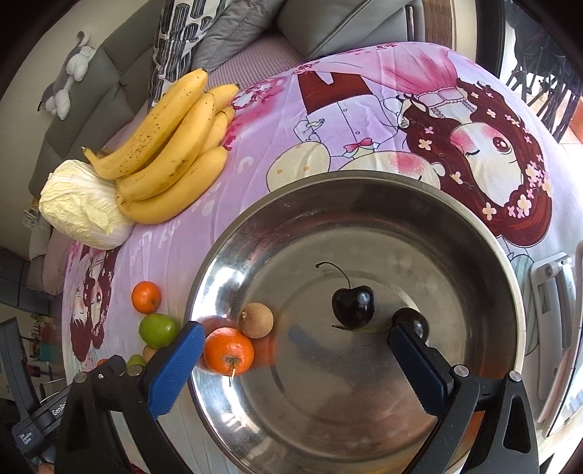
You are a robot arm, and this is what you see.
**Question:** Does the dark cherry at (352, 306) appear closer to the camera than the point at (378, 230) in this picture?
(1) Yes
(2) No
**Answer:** (1) Yes

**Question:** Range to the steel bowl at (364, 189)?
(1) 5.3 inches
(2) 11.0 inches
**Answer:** (1) 5.3 inches

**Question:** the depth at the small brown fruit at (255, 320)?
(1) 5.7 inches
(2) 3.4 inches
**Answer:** (1) 5.7 inches

